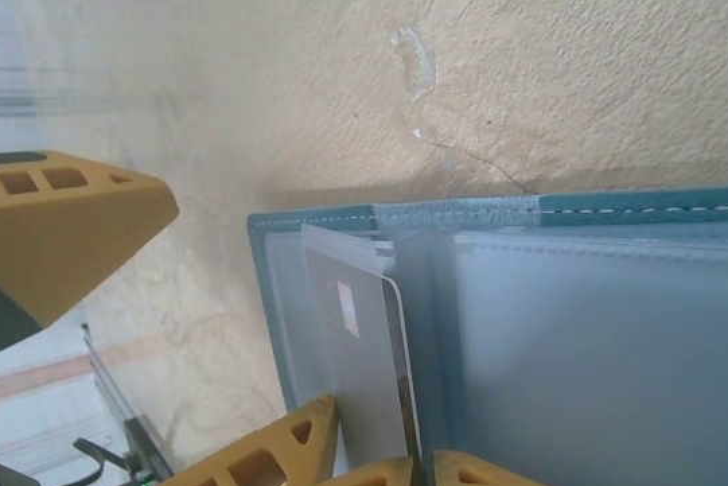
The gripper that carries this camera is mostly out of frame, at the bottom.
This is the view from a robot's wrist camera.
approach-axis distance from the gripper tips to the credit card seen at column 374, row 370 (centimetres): 2.4
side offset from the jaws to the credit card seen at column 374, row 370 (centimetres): left: 1.1
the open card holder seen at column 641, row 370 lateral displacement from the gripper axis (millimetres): right: 31
